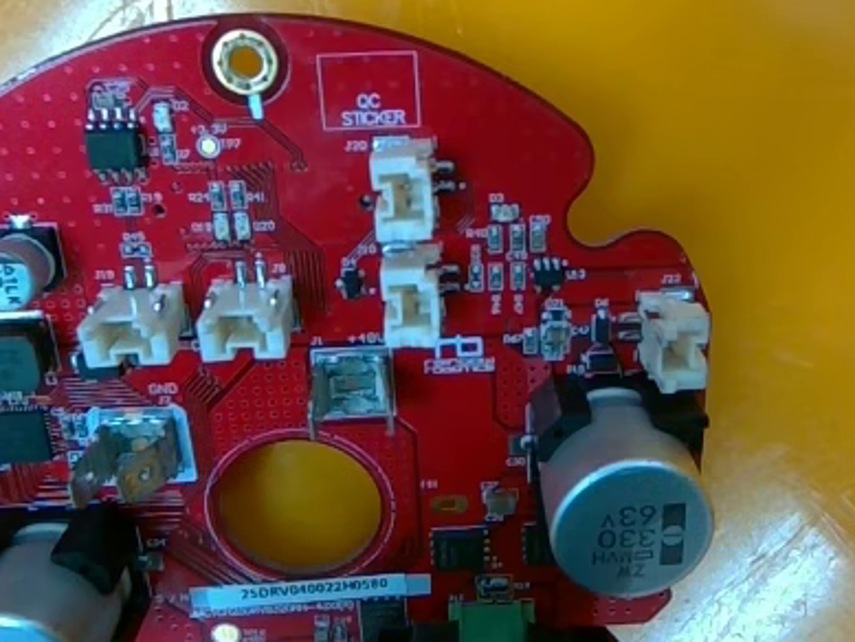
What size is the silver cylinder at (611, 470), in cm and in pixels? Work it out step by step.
Actual size ≈ 2.0 cm
Edge pixels: (589, 402), (652, 592)
Apparent size = √((652 − 589)² + (592 − 402)²) = 200 px
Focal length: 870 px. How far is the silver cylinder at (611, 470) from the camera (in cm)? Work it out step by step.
Distance = focal length × actual size / apparent size = 870 × 2.0 / 200 = 8.7 cm
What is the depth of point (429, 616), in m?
0.10
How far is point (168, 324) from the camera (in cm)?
8.5
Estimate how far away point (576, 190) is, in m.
0.09
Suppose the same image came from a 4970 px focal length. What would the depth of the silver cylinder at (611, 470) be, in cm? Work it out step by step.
Distance = focal length × actual size / apparent size = 4970 × 2.0 / 200 = 49.7 cm
